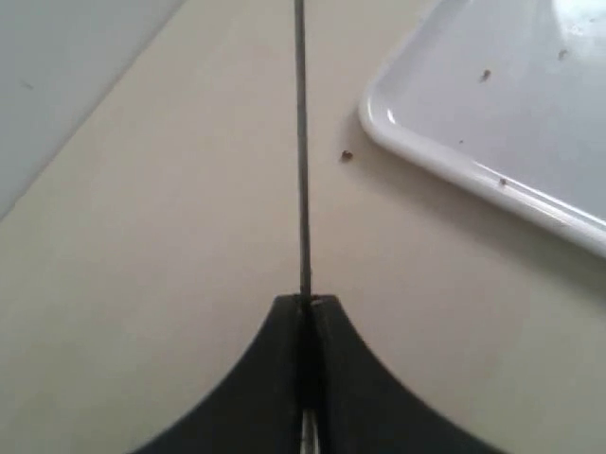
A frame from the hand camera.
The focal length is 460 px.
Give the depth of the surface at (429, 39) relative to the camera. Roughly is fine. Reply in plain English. Roughly 0.27 meters.
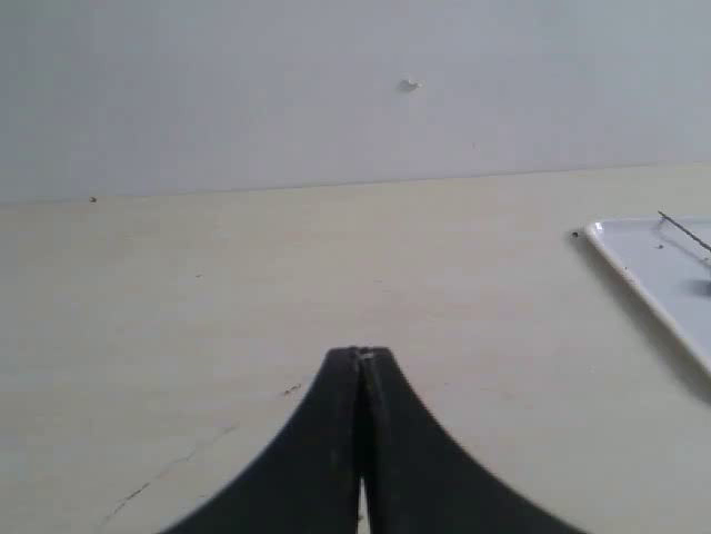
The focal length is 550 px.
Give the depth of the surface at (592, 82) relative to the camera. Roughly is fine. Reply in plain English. Roughly 0.67 meters.
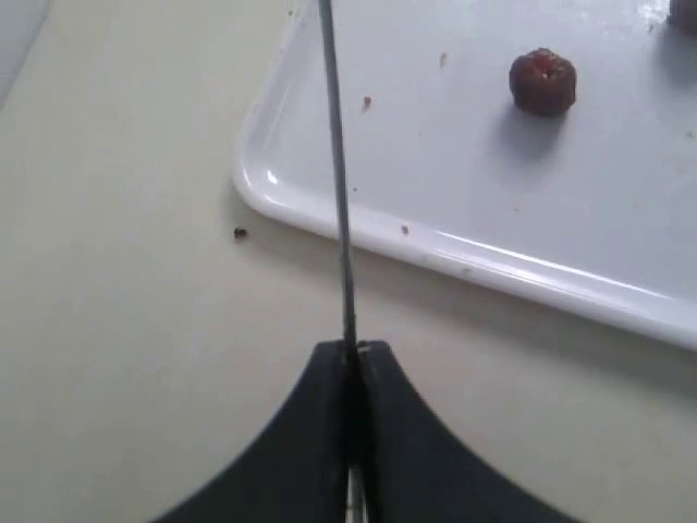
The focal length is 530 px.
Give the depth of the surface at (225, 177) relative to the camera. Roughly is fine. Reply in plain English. Roughly 0.25 meters.
